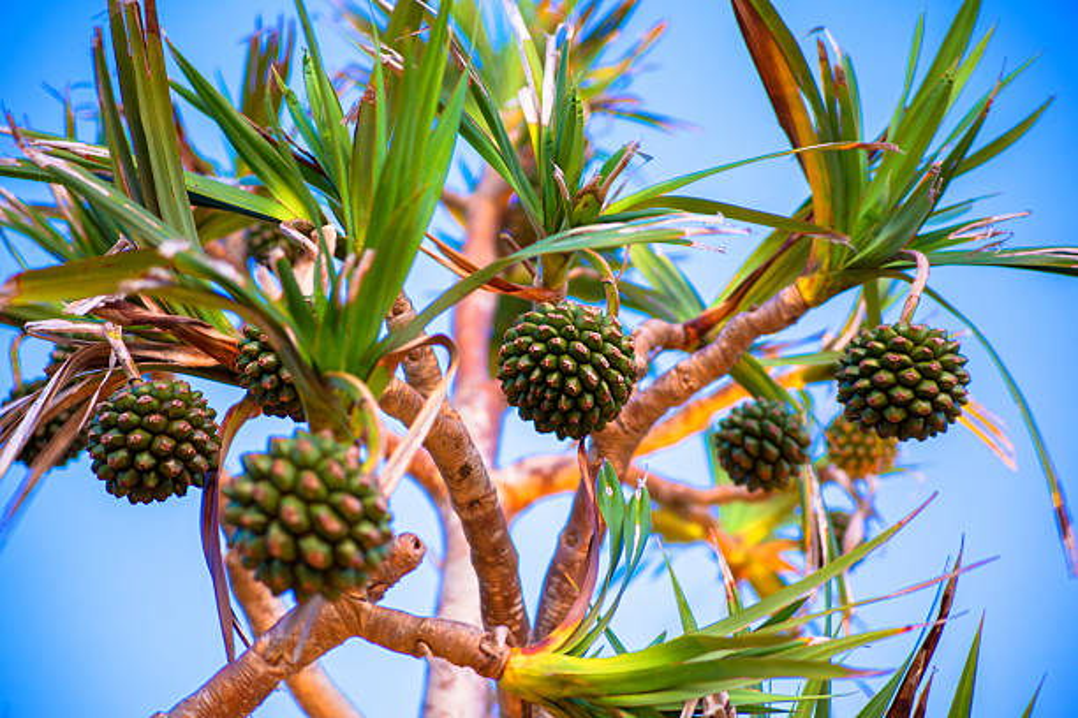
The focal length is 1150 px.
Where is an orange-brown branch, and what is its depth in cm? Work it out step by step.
Position in the image: (643, 423)
Endpoints: (538, 634), (791, 285)
Size in pixels = √((791 − 538)² + (634 − 285)²) = 431 px
Physical size ≈ 65.1 cm
Depth = focal length × physical size / size in pixels = 1150 × 65.1 / 431 = 173.7 cm
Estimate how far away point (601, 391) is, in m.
1.41
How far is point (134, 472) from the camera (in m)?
1.37
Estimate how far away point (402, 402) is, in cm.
154.9
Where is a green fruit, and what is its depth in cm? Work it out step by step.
Position in the image: (307, 516)
Endpoints: (247, 454), (367, 578)
Size in pixels = √((367 − 247)² + (578 − 454)²) = 173 px
Physical size ≈ 15.9 cm
Depth = focal length × physical size / size in pixels = 1150 × 15.9 / 173 = 105.7 cm
